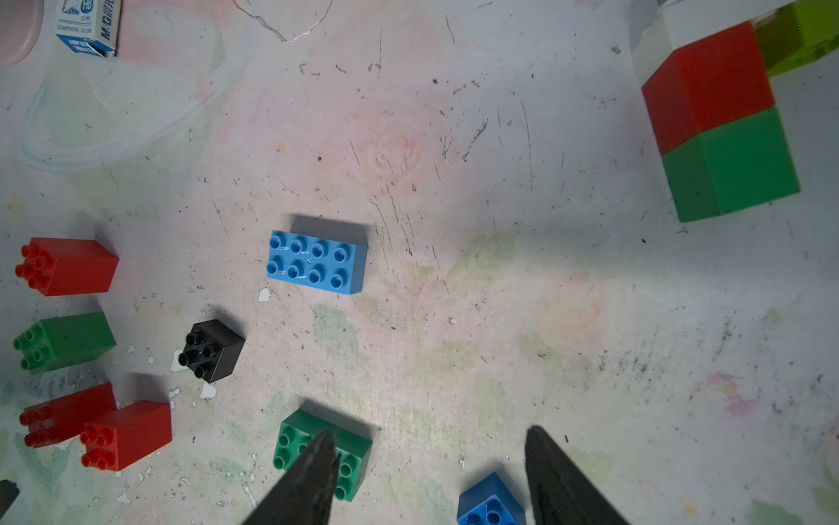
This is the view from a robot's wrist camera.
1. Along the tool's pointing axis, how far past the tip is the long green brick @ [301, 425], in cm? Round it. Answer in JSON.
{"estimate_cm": 8}
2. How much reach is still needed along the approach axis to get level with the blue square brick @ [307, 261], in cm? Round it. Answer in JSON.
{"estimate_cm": 12}
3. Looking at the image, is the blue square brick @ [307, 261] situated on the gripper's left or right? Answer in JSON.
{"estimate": "left"}
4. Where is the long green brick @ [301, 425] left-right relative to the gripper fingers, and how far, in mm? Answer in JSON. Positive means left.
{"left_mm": 89}
